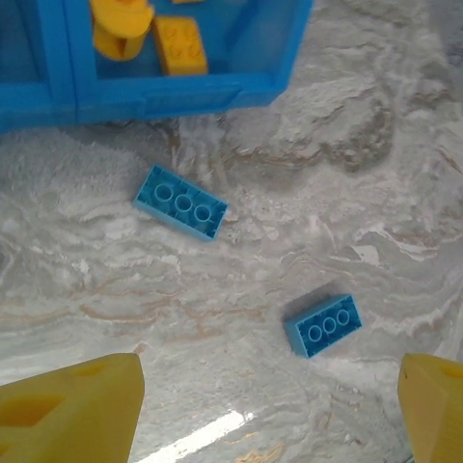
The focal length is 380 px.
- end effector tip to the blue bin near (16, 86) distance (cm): 21.5
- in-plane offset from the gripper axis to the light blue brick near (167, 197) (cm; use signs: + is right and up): (-7.6, -2.6)
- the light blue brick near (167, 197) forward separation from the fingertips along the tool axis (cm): 19.3
